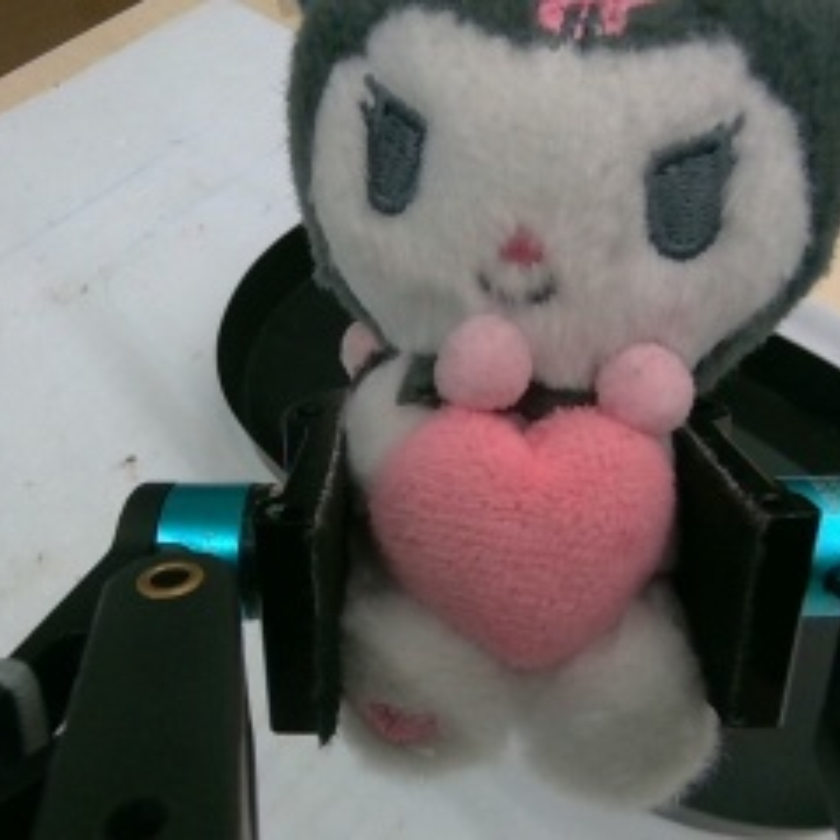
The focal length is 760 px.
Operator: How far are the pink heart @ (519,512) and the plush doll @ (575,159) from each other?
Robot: 1.3 inches
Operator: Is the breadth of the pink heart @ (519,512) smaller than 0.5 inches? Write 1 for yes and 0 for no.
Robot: 0
